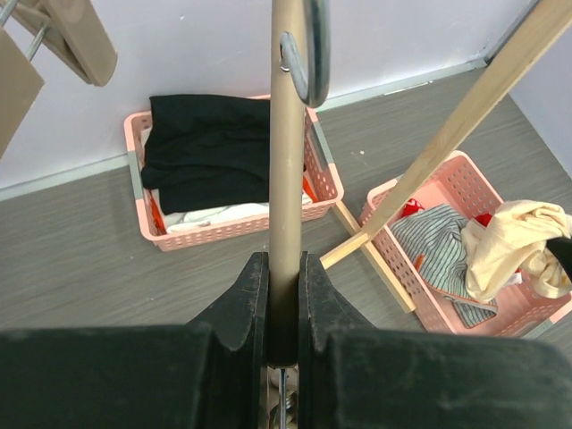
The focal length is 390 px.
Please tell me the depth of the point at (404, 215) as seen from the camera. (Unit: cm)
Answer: Approx. 66.6 cm
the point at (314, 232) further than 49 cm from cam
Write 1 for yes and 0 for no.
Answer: 1
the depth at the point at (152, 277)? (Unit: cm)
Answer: Approx. 57.7 cm
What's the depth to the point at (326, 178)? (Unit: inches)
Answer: Approx. 23.9 in
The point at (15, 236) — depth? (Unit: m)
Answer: Approx. 0.571 m
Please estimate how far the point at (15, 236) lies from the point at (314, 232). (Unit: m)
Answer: Approx. 0.457 m
